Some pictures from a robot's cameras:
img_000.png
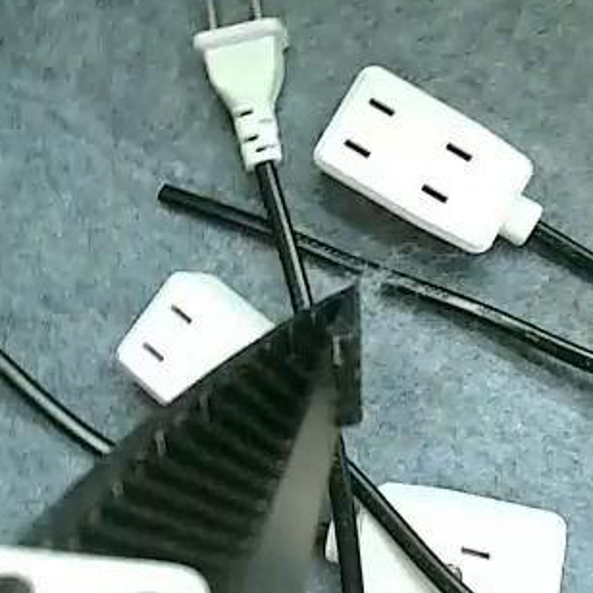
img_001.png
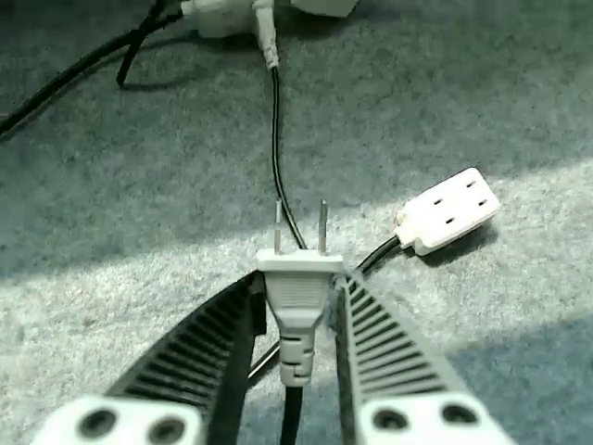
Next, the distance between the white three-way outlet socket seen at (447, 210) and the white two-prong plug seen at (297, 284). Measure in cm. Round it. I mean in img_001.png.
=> 14 cm.
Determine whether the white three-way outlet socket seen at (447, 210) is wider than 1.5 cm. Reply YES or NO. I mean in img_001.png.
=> YES.
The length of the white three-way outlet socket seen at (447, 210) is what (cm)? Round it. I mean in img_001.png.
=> 6 cm.
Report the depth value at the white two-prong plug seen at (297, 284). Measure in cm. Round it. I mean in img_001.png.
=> 12 cm.
